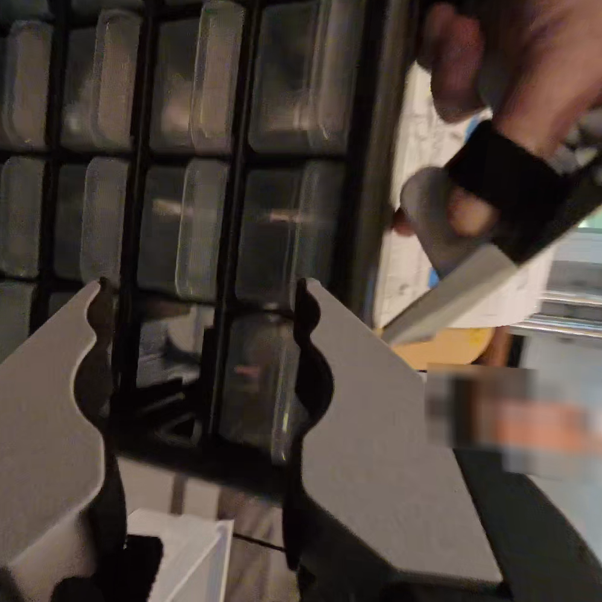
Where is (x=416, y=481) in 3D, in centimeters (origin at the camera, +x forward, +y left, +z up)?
(7.7, -1.6, -2.8)

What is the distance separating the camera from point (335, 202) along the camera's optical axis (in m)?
0.19

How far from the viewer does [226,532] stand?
1.504ft

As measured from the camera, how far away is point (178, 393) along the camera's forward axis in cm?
21.0

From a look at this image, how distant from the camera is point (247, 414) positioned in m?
0.20

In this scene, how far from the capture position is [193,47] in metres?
0.20

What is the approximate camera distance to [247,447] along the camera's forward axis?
7.74 inches

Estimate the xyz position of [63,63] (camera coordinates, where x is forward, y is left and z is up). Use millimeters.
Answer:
(212, 112, 109)

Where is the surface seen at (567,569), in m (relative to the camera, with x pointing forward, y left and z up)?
(0.069, -0.033, -0.035)

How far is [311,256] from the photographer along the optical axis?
0.606 feet

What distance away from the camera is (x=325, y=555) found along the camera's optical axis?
71 millimetres

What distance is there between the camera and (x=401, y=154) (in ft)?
0.73
